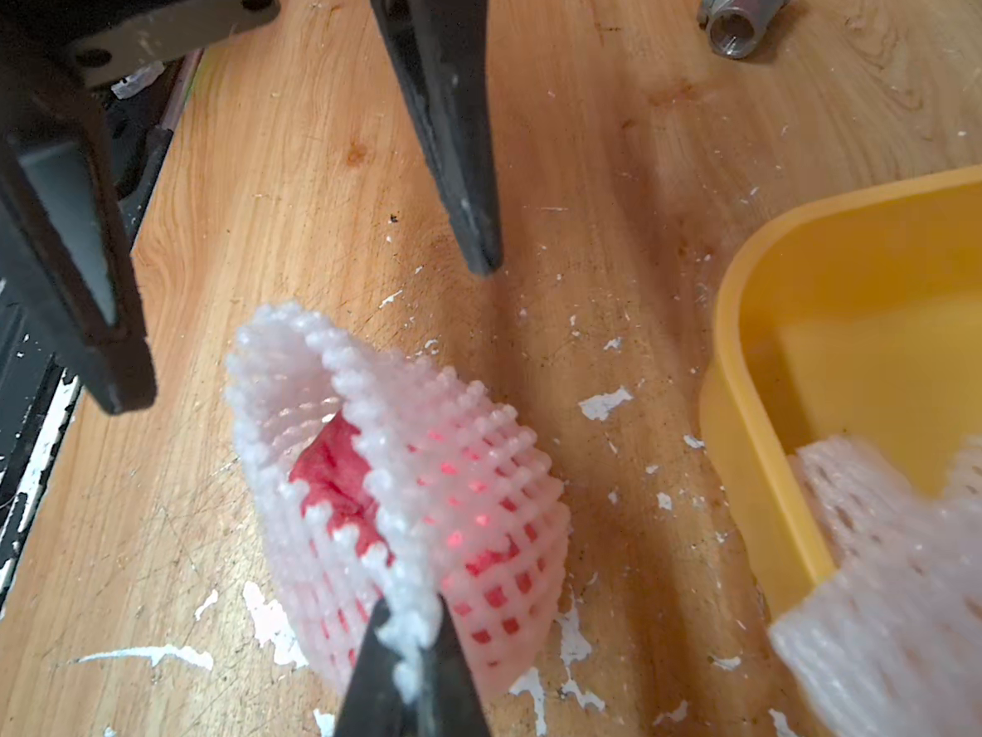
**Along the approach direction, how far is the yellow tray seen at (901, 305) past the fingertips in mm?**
around 125 millimeters

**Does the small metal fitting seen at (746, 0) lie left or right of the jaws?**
right

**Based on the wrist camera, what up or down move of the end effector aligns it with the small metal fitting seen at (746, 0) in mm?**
92 millimeters up

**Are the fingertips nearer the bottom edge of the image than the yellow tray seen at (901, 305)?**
yes

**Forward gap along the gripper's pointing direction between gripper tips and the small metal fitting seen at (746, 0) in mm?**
around 247 millimeters

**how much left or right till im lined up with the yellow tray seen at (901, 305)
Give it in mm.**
181 millimeters to the right

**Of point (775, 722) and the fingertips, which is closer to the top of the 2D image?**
the fingertips

